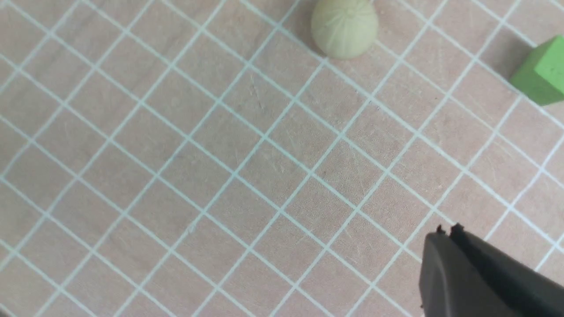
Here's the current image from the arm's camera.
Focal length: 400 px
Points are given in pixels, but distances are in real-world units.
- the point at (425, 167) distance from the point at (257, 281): 165 mm
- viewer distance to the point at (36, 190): 327 mm
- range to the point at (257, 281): 326 mm
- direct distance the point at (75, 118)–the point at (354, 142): 229 mm
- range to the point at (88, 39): 331 mm
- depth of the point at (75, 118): 328 mm
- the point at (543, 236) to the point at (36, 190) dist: 414 mm
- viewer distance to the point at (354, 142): 328 mm
